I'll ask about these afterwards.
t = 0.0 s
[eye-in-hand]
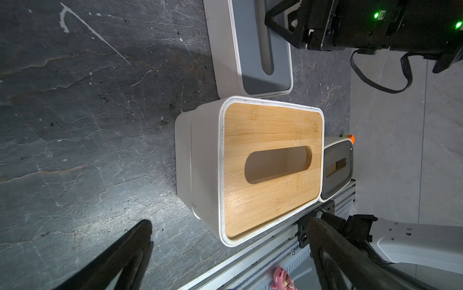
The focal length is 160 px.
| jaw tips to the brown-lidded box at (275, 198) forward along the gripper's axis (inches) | 2.6 |
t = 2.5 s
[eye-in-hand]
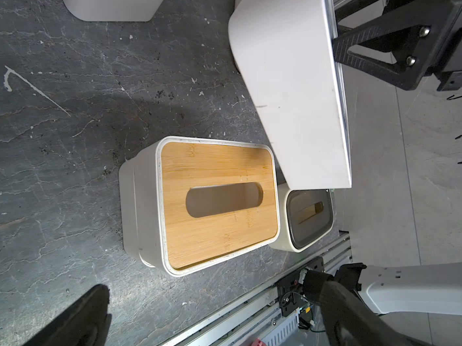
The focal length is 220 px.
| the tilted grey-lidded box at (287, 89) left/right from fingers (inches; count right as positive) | 2.1 |
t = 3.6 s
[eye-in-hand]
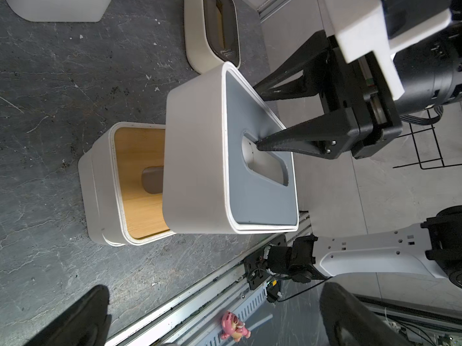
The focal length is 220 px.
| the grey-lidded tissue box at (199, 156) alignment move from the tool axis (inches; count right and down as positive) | [-0.4, -1.4] |
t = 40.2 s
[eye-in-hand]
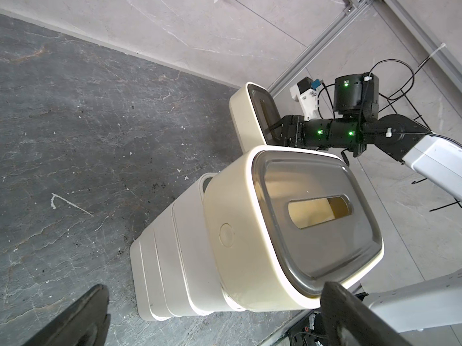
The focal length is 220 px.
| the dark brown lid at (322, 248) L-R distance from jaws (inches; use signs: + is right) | 3.2 |
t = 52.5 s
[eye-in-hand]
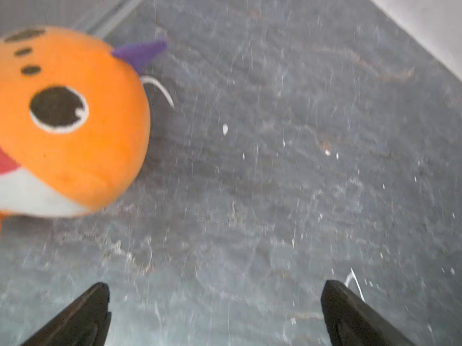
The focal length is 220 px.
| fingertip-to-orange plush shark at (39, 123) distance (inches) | 4.4 |
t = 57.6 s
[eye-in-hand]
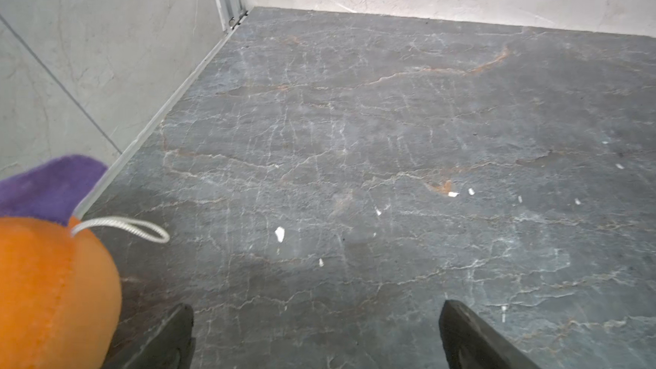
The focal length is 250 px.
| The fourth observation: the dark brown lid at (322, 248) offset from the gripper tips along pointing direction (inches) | 2.6 |
